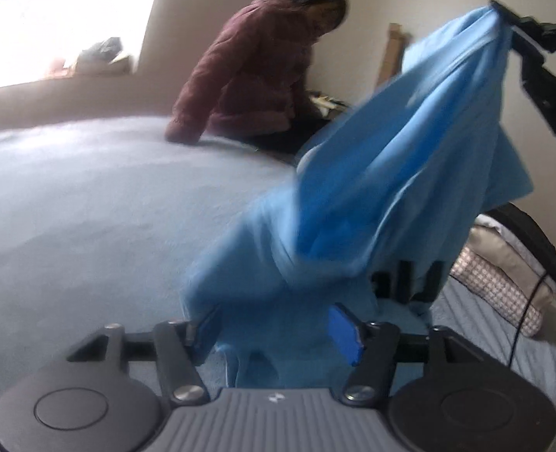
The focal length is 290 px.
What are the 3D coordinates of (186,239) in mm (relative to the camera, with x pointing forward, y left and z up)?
(377, 124, -17)

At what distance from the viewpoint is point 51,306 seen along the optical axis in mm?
218

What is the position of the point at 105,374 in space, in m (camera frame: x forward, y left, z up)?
(0.058, 0.045, -0.038)

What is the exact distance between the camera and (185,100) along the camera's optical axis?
2.532 feet

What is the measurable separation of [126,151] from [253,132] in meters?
0.41

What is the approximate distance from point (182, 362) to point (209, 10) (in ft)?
6.58

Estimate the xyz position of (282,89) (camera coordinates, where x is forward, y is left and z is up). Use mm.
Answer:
(940, -17, 484)

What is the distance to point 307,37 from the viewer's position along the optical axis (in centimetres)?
89.1

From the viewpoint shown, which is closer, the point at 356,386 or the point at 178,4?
the point at 356,386

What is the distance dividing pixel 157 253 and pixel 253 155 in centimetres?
51.2

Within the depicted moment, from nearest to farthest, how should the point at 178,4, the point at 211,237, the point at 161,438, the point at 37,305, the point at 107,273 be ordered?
the point at 161,438 → the point at 37,305 → the point at 107,273 → the point at 211,237 → the point at 178,4

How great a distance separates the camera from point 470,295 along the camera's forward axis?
44.3 cm

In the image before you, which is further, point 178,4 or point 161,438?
point 178,4

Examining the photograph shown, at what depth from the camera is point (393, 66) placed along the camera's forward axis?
1.50m

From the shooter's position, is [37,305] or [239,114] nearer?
[37,305]

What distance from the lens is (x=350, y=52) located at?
5.777 feet

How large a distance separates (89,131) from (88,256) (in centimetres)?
64.2

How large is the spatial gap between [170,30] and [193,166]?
1367 millimetres

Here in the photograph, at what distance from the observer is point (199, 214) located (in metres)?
0.45

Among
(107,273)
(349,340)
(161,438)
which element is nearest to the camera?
(161,438)

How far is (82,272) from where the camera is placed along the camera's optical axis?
0.890ft

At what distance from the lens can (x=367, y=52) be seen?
5.508 ft

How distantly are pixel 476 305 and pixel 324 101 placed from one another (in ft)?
4.42
